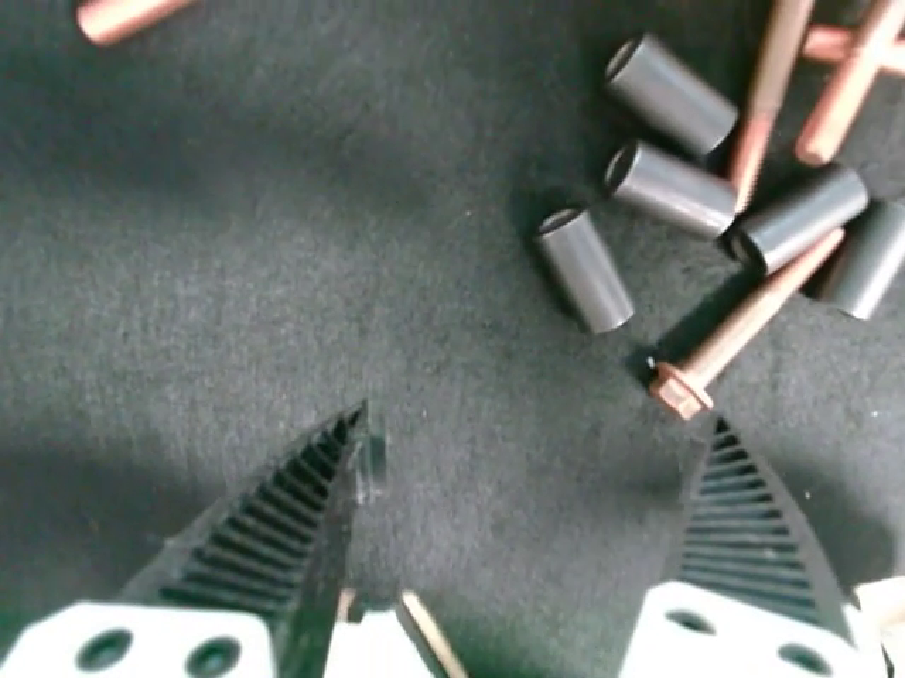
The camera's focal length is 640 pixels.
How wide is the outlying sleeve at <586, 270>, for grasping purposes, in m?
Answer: Approx. 0.016 meters.
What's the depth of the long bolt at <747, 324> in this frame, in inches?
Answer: Approx. 7.4 inches.
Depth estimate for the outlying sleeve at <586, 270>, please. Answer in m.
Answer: Approx. 0.175 meters.
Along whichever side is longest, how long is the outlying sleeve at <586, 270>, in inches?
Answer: Approx. 1.4 inches.
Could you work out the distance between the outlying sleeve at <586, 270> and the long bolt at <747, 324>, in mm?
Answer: Approx. 53 millimeters.
